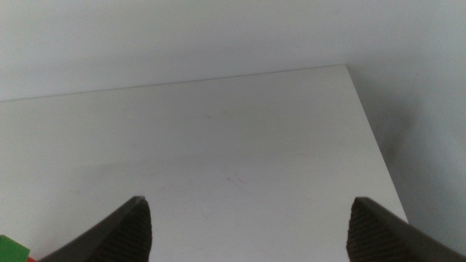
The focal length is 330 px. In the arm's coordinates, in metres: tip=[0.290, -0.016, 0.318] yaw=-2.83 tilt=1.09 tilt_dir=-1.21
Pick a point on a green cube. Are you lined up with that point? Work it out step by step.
Green cube: at (11, 249)
Where the gripper would land if lowered straight down: below the image
Error right in the image ~ -0.265 m
Error up in the image ~ 0.085 m
Image right, in the arm's axes = (cos(yaw), sin(yaw)) = (cos(-2.83), sin(-2.83)) = (-0.952, -0.307)
Image up, in the arm's axes = (-sin(yaw), cos(yaw)) = (0.307, -0.952)
Move = error right * image right + error up * image up = -0.265 * (-0.952, -0.307) + 0.085 * (0.307, -0.952) = (0.278, 0.000) m
Target = tip + move = (0.290, -0.016) + (0.278, 0.000) = (0.568, -0.016) m
Distance to move = sqrt(0.278**2 + 0.000**2) = 0.278 m
Lined up (within 0.02 m)? 0.278 >= 0.02, so no
